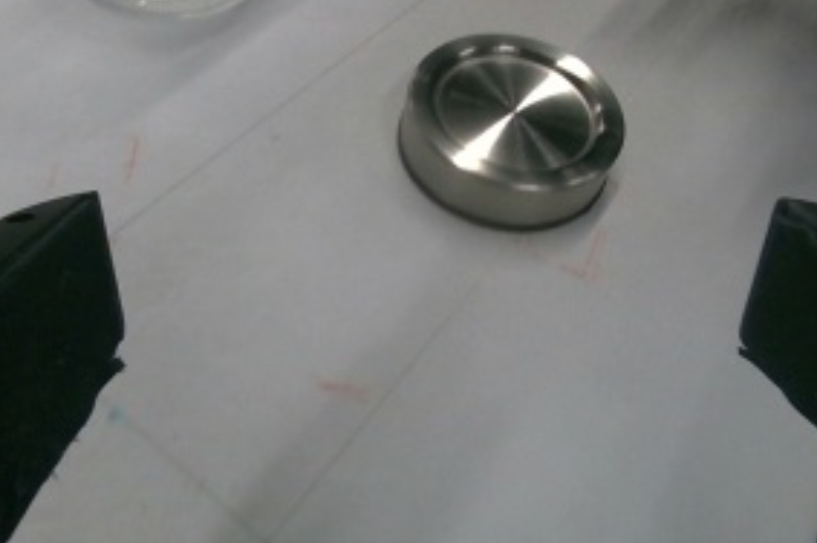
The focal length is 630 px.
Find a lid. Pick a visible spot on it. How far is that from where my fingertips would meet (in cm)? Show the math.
Where the fingertips would meet: pixel (420, 247), depth ≈ 10.8 cm
Lid: pixel (512, 128), depth ≈ 19.9 cm
Forward = object depth - fingertip depth = 19.9 - 10.8 = 9.1 cm
Right of the fingertips ≈ 3.3 cm
Down from the fingertips ≈ -4.2 cm
Distance = sqrt(forward^2 + right^2 + down^2) = sqrt(9.1^2 + 3.3^2 + (-4.2)^2) = 10.6 cm
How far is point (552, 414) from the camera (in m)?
0.167
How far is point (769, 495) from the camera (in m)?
0.162
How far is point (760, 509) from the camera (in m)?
0.160
